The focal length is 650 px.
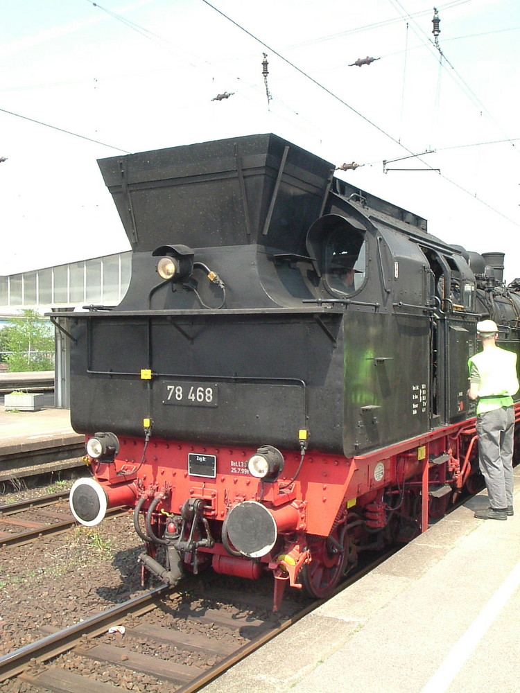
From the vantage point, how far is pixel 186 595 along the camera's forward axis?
5.25 meters

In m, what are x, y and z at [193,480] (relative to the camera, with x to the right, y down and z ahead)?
(-0.49, 0.99, 4.81)

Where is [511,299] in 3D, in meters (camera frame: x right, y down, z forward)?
(3.91, -0.73, 10.14)

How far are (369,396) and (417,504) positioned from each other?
2241 millimetres

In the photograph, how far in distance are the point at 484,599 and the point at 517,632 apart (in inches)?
18.7

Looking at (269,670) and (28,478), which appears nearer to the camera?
(269,670)

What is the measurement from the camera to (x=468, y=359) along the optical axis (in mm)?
6789

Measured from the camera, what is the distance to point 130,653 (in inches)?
170

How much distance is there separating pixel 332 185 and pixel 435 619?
129 inches

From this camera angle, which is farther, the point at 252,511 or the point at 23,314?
the point at 23,314

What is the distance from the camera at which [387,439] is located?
4.79 meters

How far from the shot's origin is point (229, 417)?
4.58m

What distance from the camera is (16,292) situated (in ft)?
102

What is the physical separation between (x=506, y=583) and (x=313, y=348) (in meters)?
1.96

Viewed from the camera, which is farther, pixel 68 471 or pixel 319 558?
pixel 68 471

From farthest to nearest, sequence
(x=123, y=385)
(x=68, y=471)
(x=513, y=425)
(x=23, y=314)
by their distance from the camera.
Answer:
1. (x=23, y=314)
2. (x=68, y=471)
3. (x=513, y=425)
4. (x=123, y=385)

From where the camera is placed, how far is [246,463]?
181 inches

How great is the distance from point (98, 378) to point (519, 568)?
3433 millimetres

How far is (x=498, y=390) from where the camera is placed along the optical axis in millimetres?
6008

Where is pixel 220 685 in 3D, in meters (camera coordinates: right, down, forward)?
(-0.19, 1.62, 3.11)

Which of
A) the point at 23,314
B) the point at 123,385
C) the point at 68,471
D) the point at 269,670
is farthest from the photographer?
the point at 23,314

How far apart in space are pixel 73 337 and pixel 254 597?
2559mm

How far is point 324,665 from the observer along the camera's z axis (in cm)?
318
